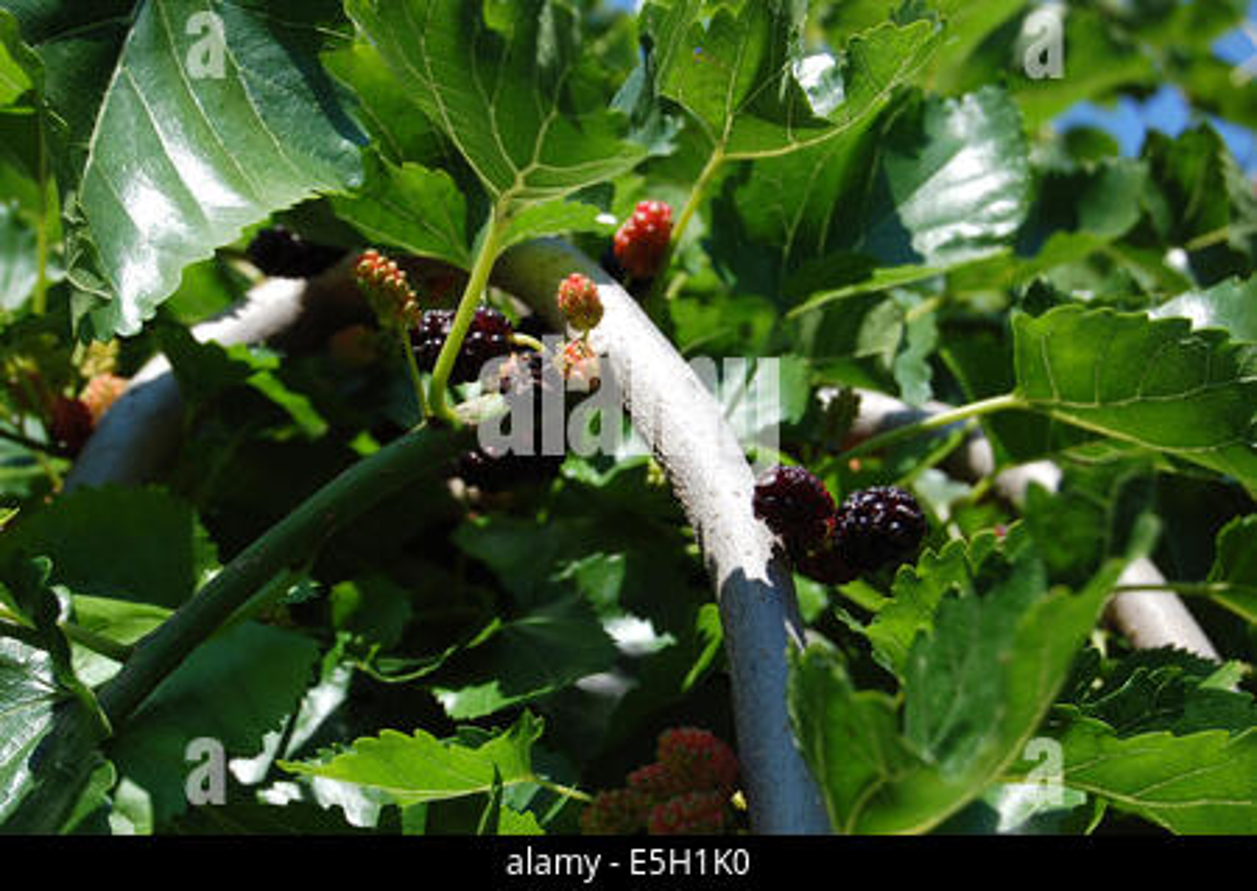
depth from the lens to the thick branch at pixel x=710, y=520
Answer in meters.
Estimated at 0.35 meters.
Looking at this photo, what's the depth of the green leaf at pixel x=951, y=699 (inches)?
Roughly 12 inches from the viewpoint.
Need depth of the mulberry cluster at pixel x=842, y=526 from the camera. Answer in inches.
Roughly 15 inches.
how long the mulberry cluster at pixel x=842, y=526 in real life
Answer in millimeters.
My estimate is 33 millimeters.
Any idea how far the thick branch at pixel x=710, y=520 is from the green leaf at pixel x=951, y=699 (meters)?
Approximately 0.07 meters.
